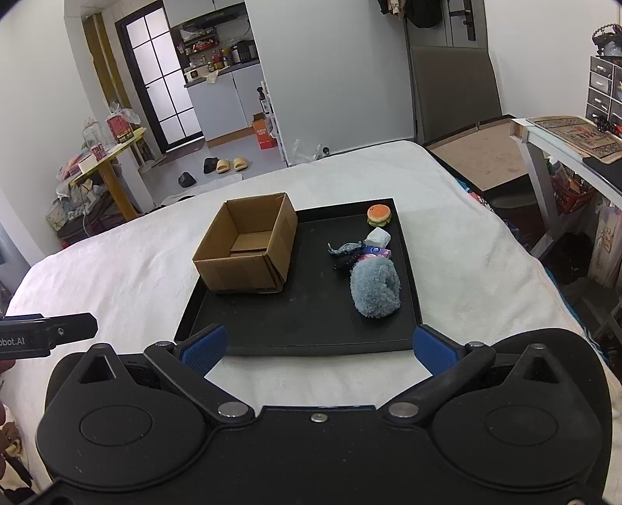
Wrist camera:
Quick one: depth of point (292, 276)? Answer in a sentence. Answer: The depth is 532 mm.
From this vantage point, how far off is point (93, 155)? Tell me briefly. Answer: Approximately 858 mm.
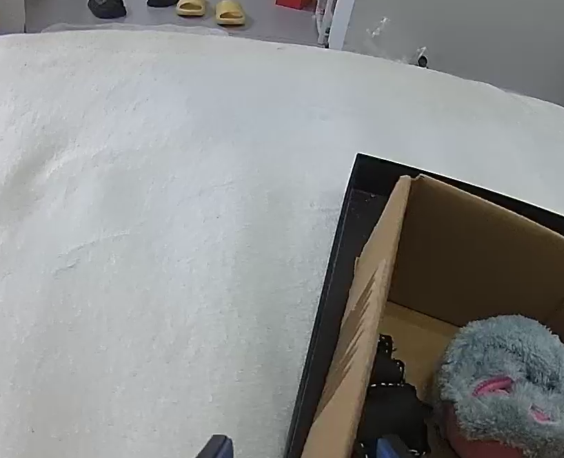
Quick one: depth of point (42, 428)? Answer in a sentence. Answer: The depth is 231 mm.
From this vantage point, how far off is point (438, 324)? Tell me briefly. Answer: Approximately 303 mm.
